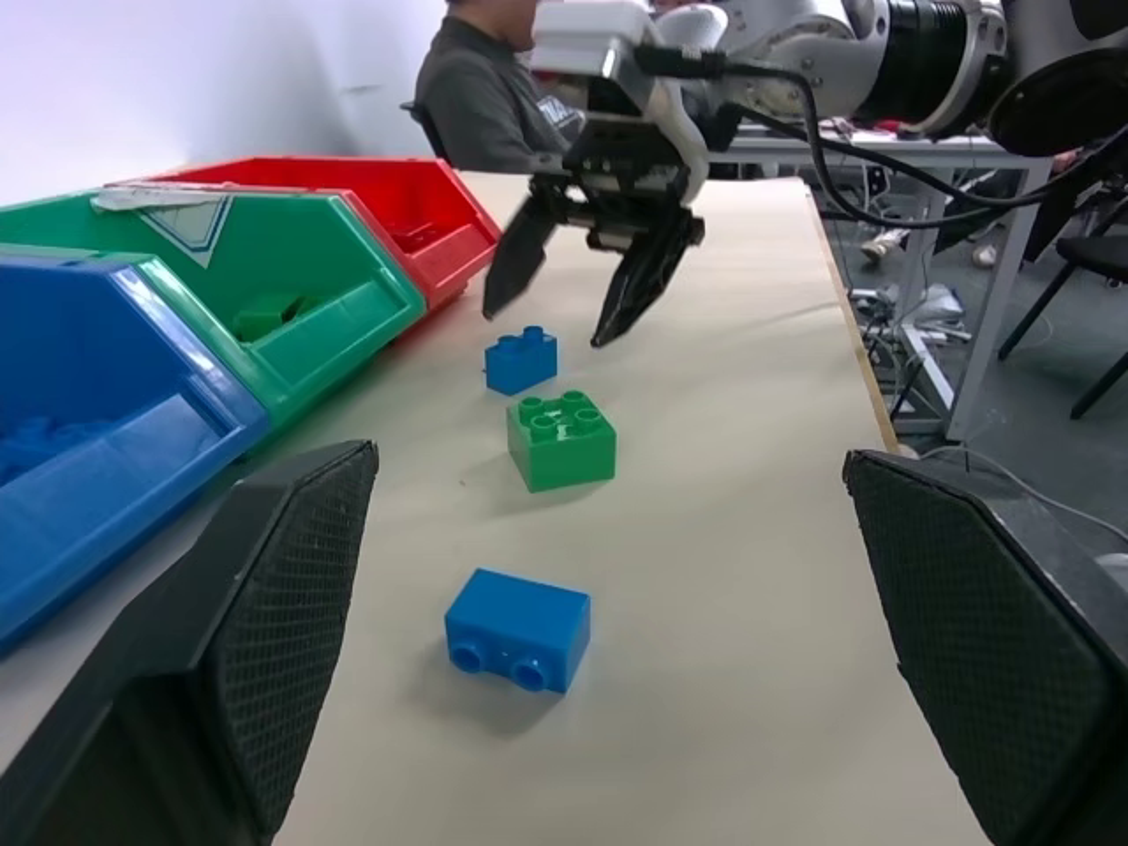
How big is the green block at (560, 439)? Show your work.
Actual span ≈ 3.9 cm
Endpoints: (510, 448), (614, 431)
Span in the image = √((614 − 510)² + (448 − 431)²) = 105 px
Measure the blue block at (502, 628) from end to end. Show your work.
Actual span ≈ 3.5 cm
Endpoints: (446, 615), (584, 648)
Span in the image = √((584 − 446)² + (648 − 615)²) = 142 px
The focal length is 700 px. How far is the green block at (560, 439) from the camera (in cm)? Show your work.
Distance = focal length × actual span / span in the image = 700 × 3.9 / 105 = 26.0 cm
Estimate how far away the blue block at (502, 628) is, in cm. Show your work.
Distance = focal length × actual span / span in the image = 700 × 3.5 / 142 = 17.3 cm
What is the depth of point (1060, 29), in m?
0.278
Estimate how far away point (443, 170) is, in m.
0.418
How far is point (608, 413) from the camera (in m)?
0.290
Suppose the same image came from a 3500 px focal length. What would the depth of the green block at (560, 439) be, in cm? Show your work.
Distance = focal length × actual span / span in the image = 3500 × 3.9 / 105 = 130.0 cm
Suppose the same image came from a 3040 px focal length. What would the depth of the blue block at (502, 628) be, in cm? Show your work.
Distance = focal length × actual span / span in the image = 3040 × 3.5 / 142 = 74.9 cm
